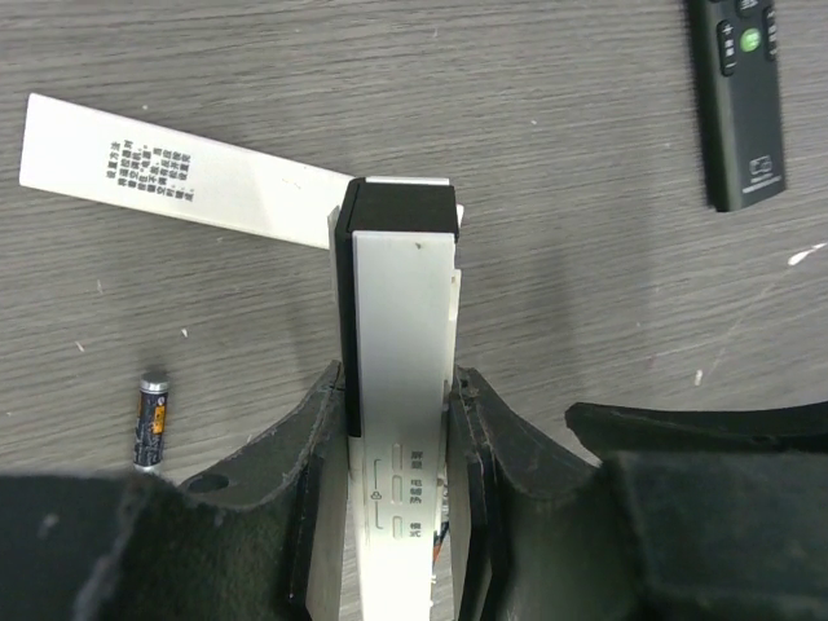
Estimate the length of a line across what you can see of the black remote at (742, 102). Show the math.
Actual size: about 3.7 cm
Opposite edges: (699, 106), (778, 99)
Size in pixels = sqrt((778 - 699)^2 + (106 - 99)^2) = 79 px
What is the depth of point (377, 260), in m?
0.095
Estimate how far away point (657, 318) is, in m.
0.276
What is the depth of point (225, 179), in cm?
19.6
